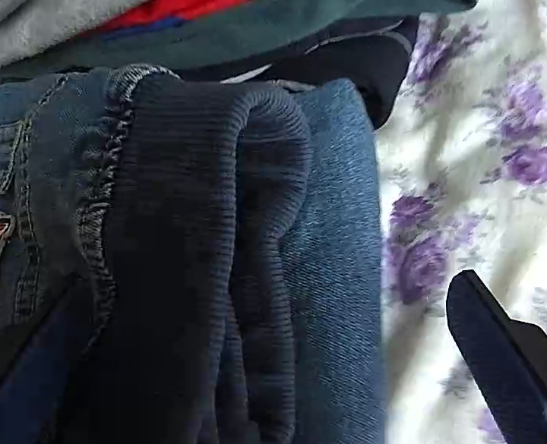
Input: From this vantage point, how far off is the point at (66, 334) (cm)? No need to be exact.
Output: Its depth is about 10 centimetres.
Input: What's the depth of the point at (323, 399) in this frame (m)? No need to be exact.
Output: Approximately 0.11 metres.
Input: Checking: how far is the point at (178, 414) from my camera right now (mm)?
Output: The depth is 96 millimetres.
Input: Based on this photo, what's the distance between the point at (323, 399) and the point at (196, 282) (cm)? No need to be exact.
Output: Close to 4 centimetres.
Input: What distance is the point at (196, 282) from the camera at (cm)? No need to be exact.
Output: Its depth is about 10 centimetres.
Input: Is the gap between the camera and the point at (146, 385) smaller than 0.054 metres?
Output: No
